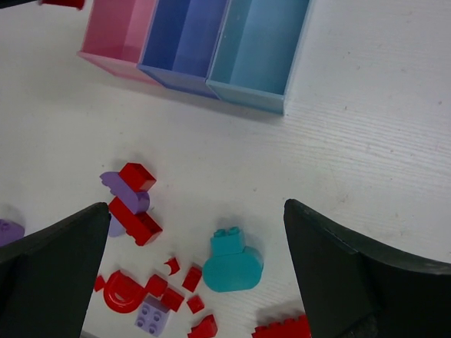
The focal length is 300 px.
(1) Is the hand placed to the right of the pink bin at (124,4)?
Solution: yep
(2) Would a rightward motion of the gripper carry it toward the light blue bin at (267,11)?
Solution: yep
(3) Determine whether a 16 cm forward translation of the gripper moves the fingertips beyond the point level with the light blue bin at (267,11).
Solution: nope
